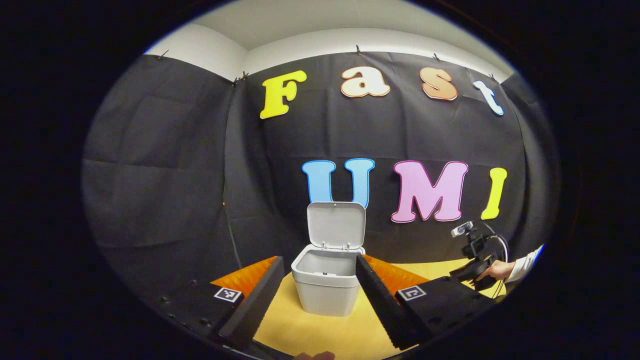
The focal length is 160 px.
40 cm — is the spot at pixel (296, 98) closer than that to the camera?
Answer:
no
If you measured straight from the spot at pixel (266, 264) to the spot at pixel (412, 267) with a ruler, what would you get, in cm? Round it. Digits only.
Answer:
90
Compute the norm of the vector from the spot at pixel (347, 68) to the spot at pixel (296, 98). Use cm. Round it. Digits only.
Answer:
34
For the spot at pixel (228, 151) and the spot at pixel (346, 76), whose distance to the camera is larger?
Answer:
spot at pixel (228, 151)
Give the depth of the spot at pixel (347, 68) relative to the camera. Use cm. Round it. Digits only.
Answer:
62
